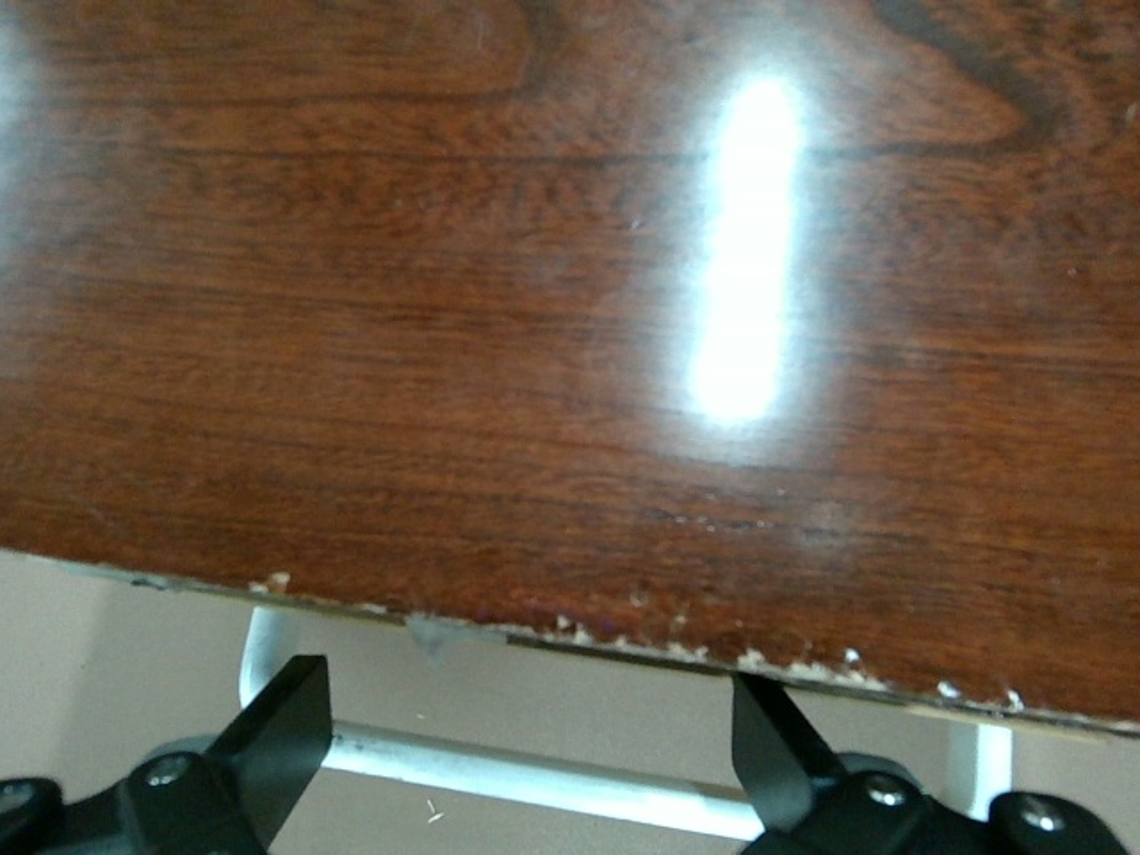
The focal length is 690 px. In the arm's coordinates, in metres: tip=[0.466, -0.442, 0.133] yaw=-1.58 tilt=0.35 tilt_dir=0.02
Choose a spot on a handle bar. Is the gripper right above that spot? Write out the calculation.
Handle bar: pixel (535, 773)
Where the gripper would land: (556, 663)
Offset right in the picture ≈ 0.000 m
Offset up in the picture ≈ -0.021 m
Picture right, in the arm's axes = (cos(yaw), sin(yaw)) = (cos(-1.58), sin(-1.58)) = (-0.009, -1.000)
Picture up, in the arm's axes = (-sin(yaw), cos(yaw)) = (1.000, -0.009)
Move = offset right · picture right + offset up · picture up = 0.000 · (-0.009, -1.000) + (-0.021) · (1.000, -0.009) = (-0.021, 0.000) m
New position = tip + move = (0.466, -0.442) + (-0.021, 0.000) = (0.445, -0.442) m
Length of the move = √((-0.021)² + 0.000²) = 0.021 m
Lined up (within 0.02 m)? 0.021 ≥ 0.02, so no
